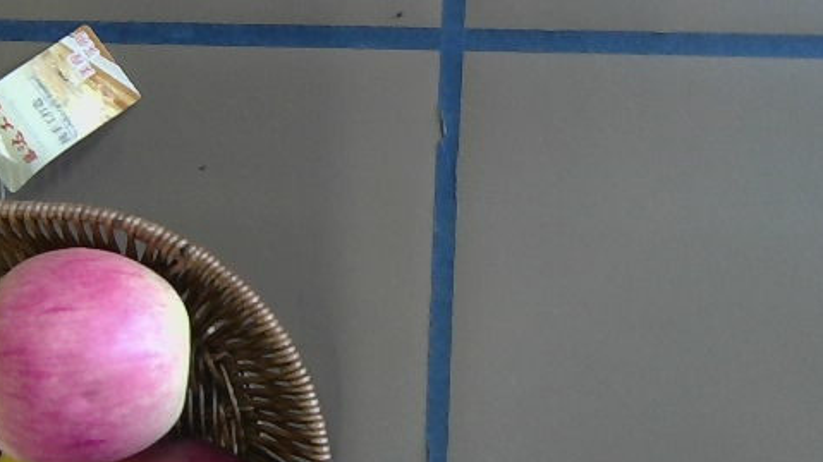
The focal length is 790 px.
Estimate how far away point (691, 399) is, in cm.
34.7
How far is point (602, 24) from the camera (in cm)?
34.2
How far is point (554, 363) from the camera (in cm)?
35.0
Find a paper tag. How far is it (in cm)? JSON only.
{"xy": [71, 88], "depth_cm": 35.2}
